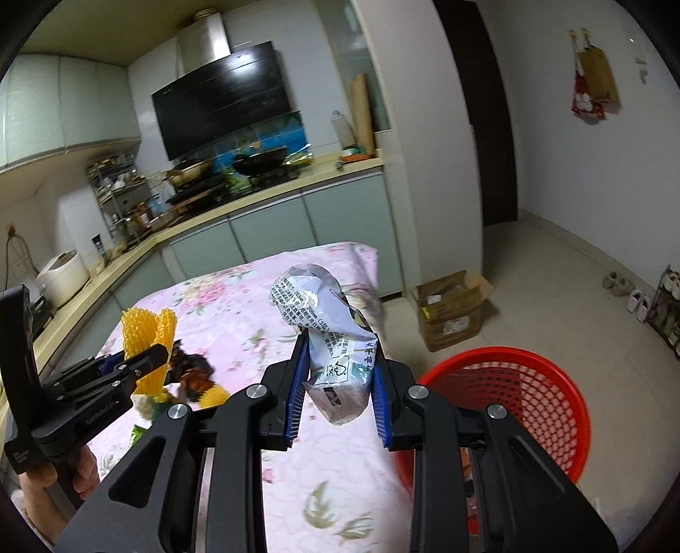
Pixel (x=480, y=215) sits 37.6 inches from the camera.
The cardboard box at (x=451, y=311) and pixel (x=468, y=202) sit about 17.5 inches from each other.
The depth offset of the red basket at (x=519, y=404) relative to the crumpled silver wrapper at (x=332, y=332) is 5.1 inches.
In this image, the depth of the cardboard box at (x=451, y=311) is roughly 38.5 inches.
